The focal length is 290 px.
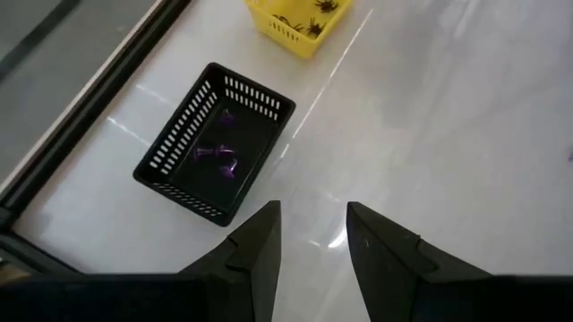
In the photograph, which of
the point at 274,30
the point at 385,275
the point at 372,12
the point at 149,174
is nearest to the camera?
the point at 385,275

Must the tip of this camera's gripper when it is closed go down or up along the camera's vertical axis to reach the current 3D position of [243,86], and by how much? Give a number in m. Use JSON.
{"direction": "up", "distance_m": 0.110}

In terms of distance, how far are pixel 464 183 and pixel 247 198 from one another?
0.894 feet

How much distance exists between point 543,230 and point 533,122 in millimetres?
146

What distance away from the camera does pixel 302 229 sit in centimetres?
34.0

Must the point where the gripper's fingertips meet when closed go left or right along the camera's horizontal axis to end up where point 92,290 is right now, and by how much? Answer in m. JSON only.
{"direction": "left", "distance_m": 0.034}

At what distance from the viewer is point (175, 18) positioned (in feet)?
1.321

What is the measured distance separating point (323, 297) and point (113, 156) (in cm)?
29.9

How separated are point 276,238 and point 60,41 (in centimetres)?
169.8

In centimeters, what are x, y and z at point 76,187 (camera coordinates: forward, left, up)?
(33.9, 25.1, -2.8)

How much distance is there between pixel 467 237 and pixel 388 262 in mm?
343

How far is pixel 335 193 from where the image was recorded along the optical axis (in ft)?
1.159

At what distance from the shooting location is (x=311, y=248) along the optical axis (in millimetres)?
336

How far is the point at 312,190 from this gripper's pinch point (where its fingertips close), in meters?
0.244

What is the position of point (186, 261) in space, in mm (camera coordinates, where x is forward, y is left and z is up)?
(325, 115, -110)

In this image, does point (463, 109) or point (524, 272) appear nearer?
point (524, 272)

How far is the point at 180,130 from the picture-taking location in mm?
326

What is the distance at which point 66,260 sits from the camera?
318mm

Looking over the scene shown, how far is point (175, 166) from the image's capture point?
1.123 feet

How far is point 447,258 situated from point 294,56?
37.6 cm

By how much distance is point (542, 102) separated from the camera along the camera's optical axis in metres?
0.401

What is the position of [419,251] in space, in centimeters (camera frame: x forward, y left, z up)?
(6.8, -3.1, -2.1)

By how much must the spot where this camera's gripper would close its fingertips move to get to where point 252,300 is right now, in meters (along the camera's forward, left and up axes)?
(-0.051, 0.018, -0.009)

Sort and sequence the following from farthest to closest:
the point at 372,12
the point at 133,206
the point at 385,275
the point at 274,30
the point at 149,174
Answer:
the point at 372,12 → the point at 274,30 → the point at 133,206 → the point at 149,174 → the point at 385,275

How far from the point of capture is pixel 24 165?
1.076 feet

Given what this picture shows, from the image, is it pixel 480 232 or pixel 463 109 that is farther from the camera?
pixel 463 109
